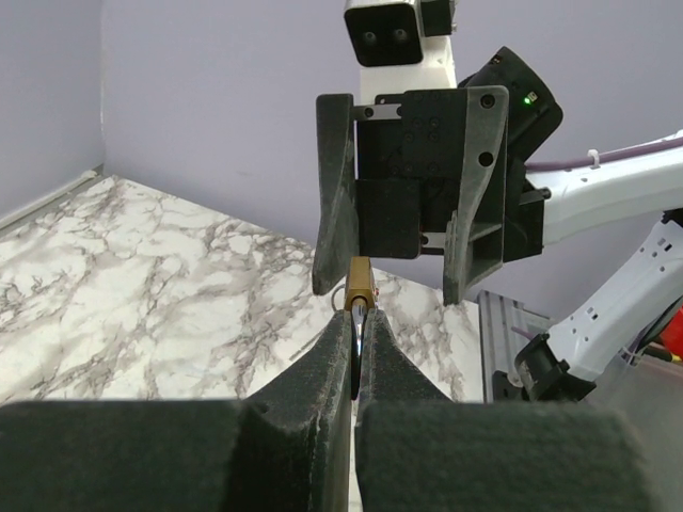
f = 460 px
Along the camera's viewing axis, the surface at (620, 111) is 65.2 cm out.
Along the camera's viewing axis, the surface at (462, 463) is 3.1 cm out.
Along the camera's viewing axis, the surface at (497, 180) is 25.3 cm out.
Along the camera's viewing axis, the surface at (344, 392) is 8.2 cm out.
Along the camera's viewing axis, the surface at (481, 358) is 71.4 cm out.
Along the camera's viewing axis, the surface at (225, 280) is 71.1 cm out.
